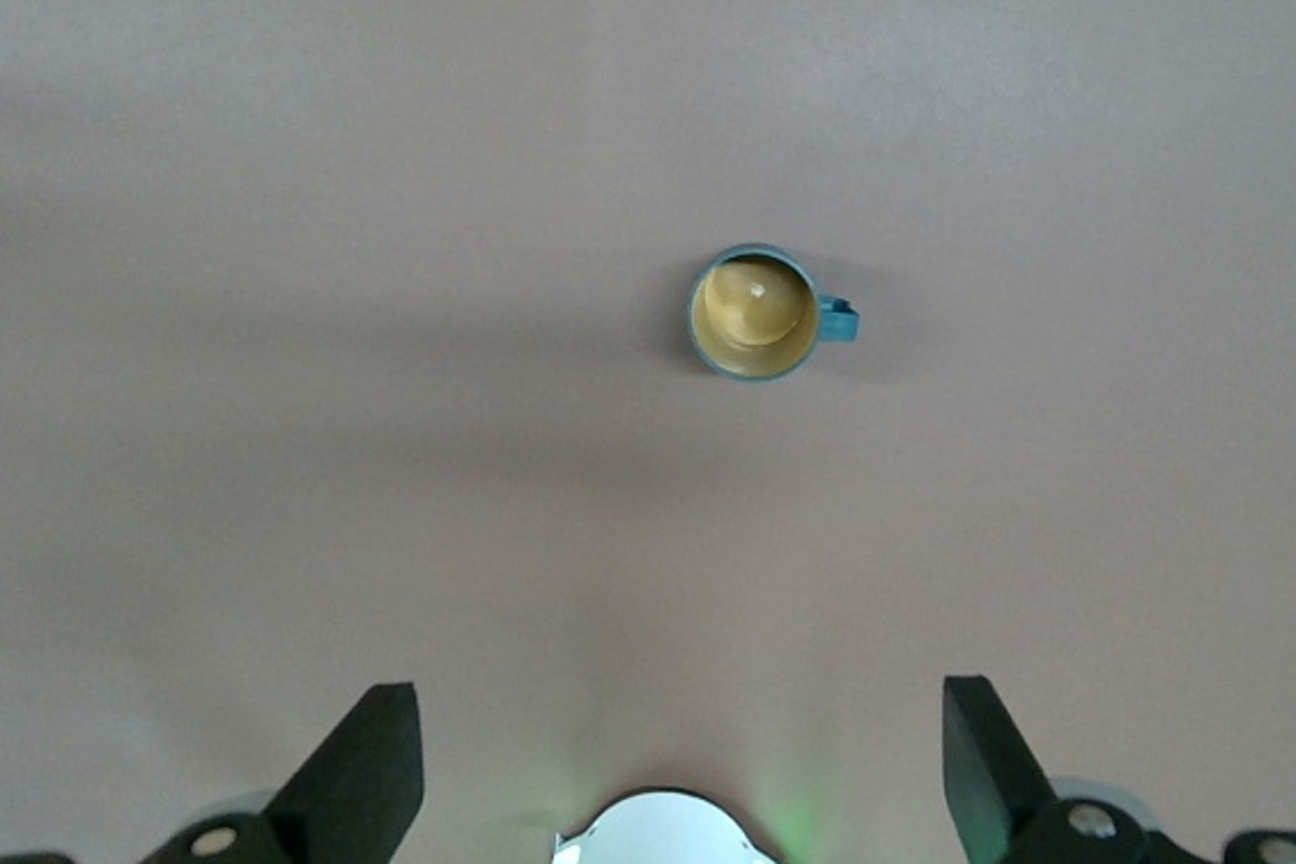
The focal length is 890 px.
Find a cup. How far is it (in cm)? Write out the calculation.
Pixel: (759, 311)
Edges: (721, 373), (806, 271)
Size in the image = √((806 − 721)² + (373 − 271)²) = 133 px
Physical size ≈ 9.1 cm
Distance from the camera = focal length × physical size ÷ size in the image = 890 × 9.1 ÷ 133 = 60.9 cm
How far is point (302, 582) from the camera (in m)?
0.697
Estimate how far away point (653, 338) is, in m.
0.643
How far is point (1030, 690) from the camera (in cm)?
69.2
